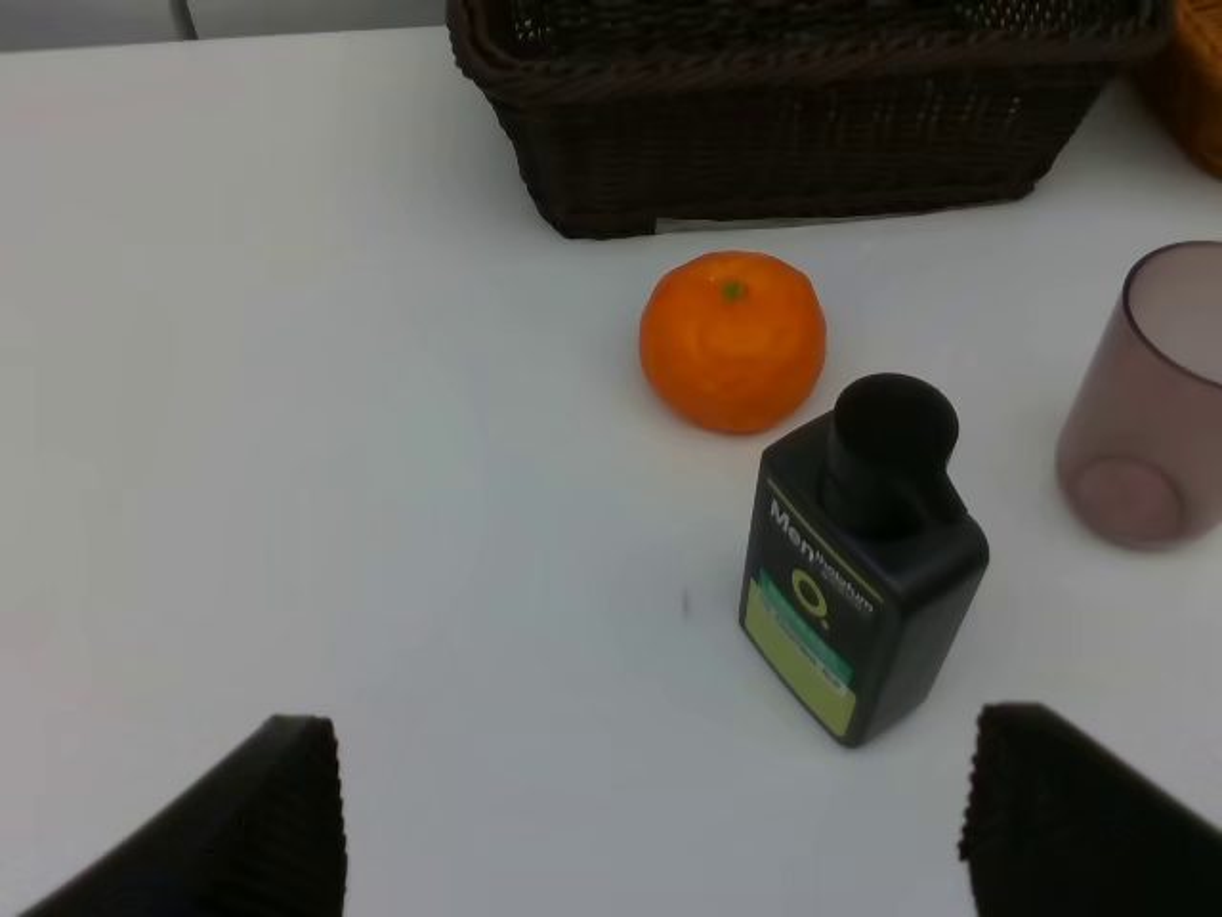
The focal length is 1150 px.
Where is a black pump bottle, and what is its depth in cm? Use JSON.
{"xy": [860, 554], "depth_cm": 31.7}
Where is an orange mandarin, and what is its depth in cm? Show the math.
Location: (730, 342)
Endpoints: (640, 342), (825, 342)
Apparent size = 825 - 640 = 185 px
Physical size: about 7.2 cm
Distance from the camera = focal length * physical size / apparent size = 1150 * 7.2 / 185 = 44.8 cm
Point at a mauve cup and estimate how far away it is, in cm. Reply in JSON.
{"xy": [1146, 400], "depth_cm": 37.5}
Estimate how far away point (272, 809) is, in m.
0.100
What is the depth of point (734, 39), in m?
0.602
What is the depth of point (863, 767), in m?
0.384
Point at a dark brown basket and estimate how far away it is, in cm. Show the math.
Location: (802, 115)
Endpoints: (499, 120), (1081, 120)
Apparent size = 1081 - 499 = 582 px
Physical size: about 25.1 cm
Distance from the camera = focal length * physical size / apparent size = 1150 * 25.1 / 582 = 49.6 cm
